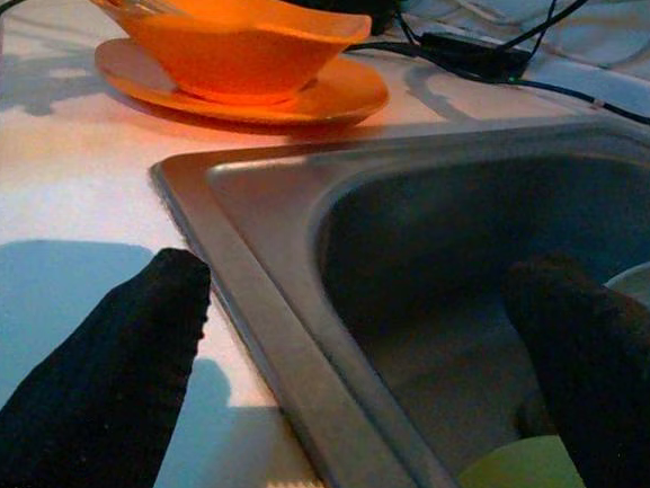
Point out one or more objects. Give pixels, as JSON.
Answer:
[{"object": "orange bowl", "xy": [220, 35]}]

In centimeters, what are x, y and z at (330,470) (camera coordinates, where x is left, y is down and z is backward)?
(-0.1, 5.4, -10.8)

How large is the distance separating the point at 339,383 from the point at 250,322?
36mm

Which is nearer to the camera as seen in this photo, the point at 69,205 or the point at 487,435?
the point at 69,205

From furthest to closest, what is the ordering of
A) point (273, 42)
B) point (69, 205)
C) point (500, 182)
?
point (500, 182)
point (273, 42)
point (69, 205)

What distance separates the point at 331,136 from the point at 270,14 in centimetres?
14.8

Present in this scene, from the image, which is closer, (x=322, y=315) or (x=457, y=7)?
(x=322, y=315)

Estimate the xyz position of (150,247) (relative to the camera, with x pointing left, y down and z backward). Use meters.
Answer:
(0.069, 0.001, -0.183)

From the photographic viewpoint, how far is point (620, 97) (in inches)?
17.67

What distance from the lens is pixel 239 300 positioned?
0.16m

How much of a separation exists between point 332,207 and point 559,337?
0.16 m

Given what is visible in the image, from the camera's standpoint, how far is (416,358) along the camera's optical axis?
0.36 metres

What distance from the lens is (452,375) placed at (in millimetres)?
368

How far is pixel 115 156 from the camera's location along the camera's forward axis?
0.25 meters

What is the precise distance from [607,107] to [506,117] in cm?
13.0

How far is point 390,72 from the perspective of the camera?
0.50 m

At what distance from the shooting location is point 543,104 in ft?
1.48

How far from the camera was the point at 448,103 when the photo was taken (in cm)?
41.8
